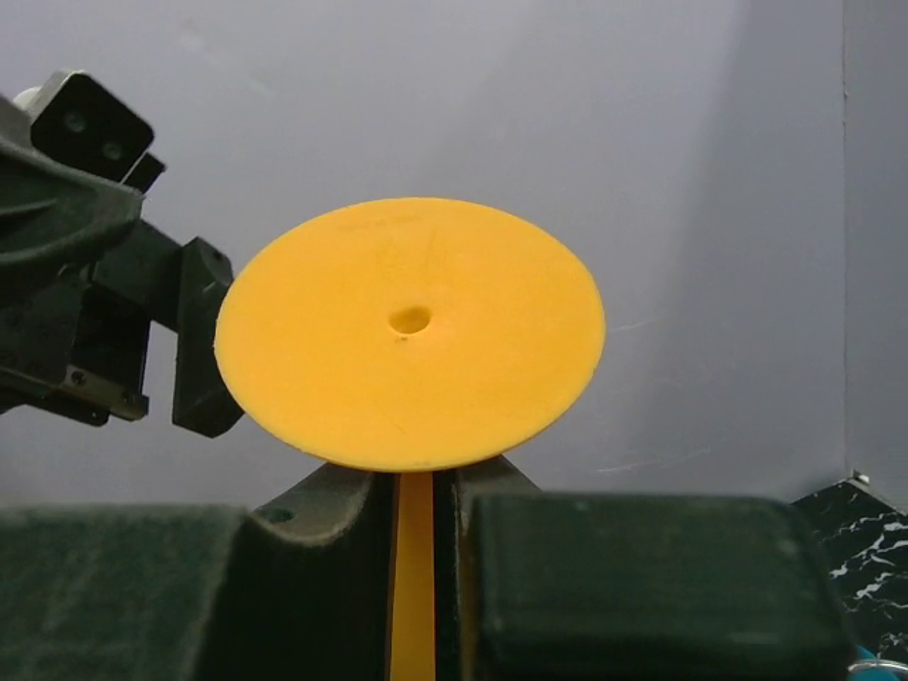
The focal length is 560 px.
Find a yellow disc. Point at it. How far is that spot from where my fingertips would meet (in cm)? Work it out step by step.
Where the fingertips would meet: pixel (424, 408), depth ≈ 14.9 cm
Yellow disc: pixel (405, 334), depth ≈ 11.1 cm
Ahead = object depth - fingertip depth = 11.1 - 14.9 = -3.8 cm
Right of the fingertips ≈ -0.2 cm
Down from the fingertips ≈ -1.9 cm
Straight-line distance = sqrt(ahead^2 + right^2 + down^2) = sqrt((-3.8)^2 + (-0.2)^2 + (-1.9)^2) = 4.3 cm
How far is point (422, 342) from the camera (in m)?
0.105
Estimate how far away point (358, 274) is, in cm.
11.5
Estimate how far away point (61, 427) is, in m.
0.569
